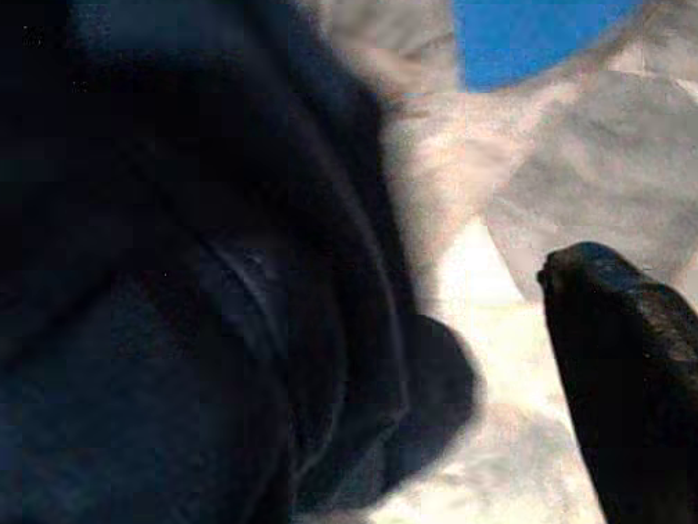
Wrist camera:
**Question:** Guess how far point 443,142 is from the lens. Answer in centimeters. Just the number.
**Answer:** 97.3

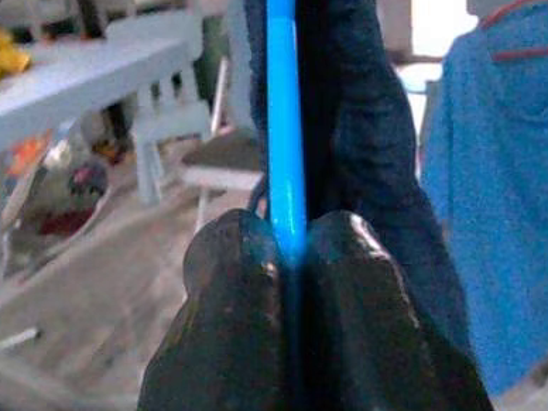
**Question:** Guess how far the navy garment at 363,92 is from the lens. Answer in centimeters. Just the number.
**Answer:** 15.6

